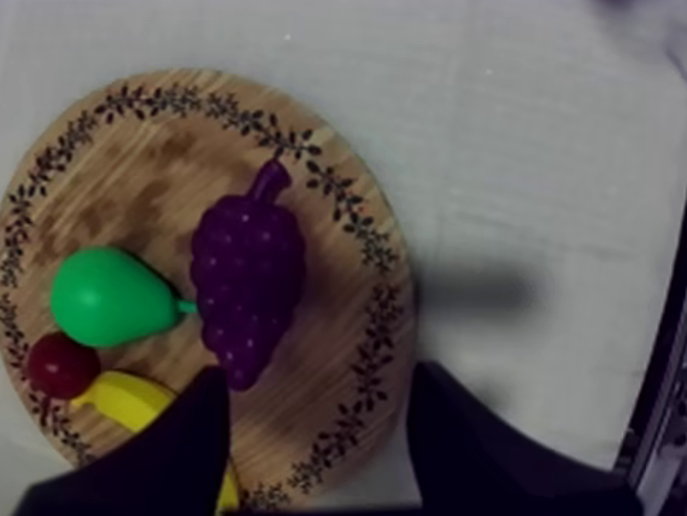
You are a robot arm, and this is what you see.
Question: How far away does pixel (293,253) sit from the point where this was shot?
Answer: 31.1 centimeters

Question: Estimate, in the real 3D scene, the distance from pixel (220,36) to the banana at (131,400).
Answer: 25.3 centimeters

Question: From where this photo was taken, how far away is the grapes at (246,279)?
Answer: 30.4 centimeters

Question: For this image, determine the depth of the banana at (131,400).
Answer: 34.1 centimeters

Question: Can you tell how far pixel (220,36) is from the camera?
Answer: 34.4 centimeters

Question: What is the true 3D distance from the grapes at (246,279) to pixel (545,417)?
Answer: 21.8 centimeters

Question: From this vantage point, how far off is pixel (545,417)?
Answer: 34.4 centimeters

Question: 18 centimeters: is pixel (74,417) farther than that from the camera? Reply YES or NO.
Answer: YES

